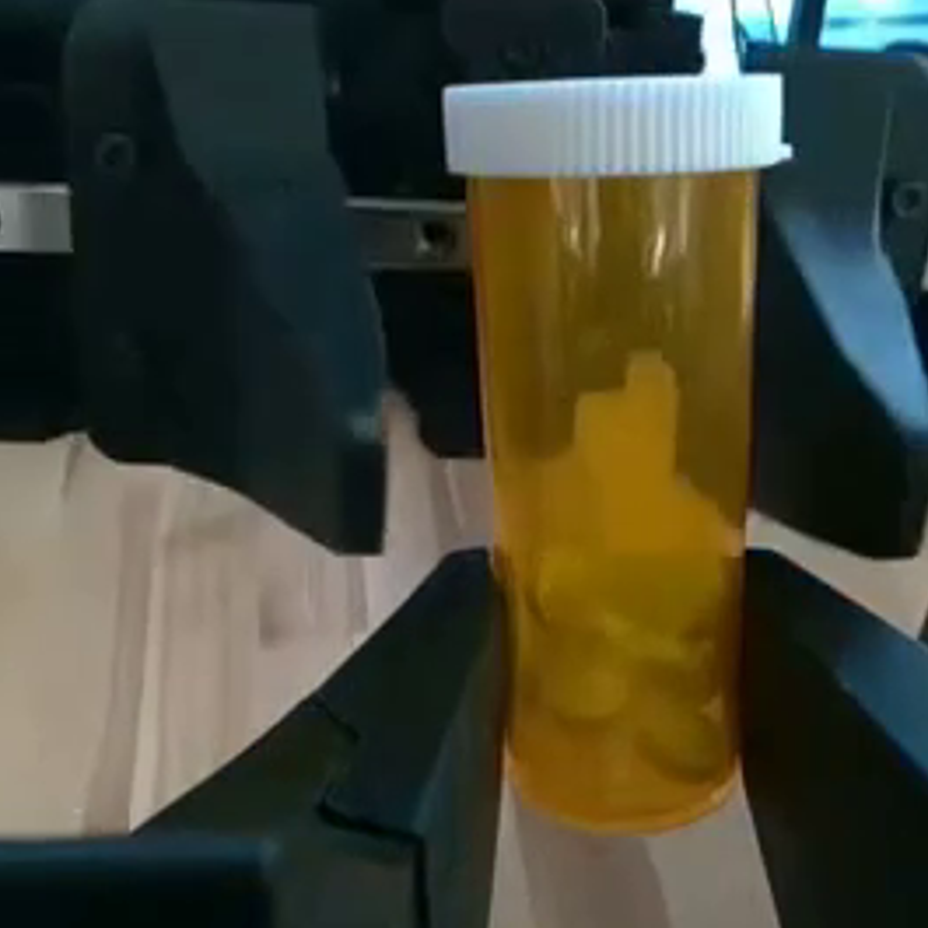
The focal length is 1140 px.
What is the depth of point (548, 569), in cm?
9.5
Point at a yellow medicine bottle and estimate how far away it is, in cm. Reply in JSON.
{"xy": [614, 162], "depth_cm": 8.6}
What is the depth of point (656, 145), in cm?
8.5
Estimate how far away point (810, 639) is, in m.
0.08
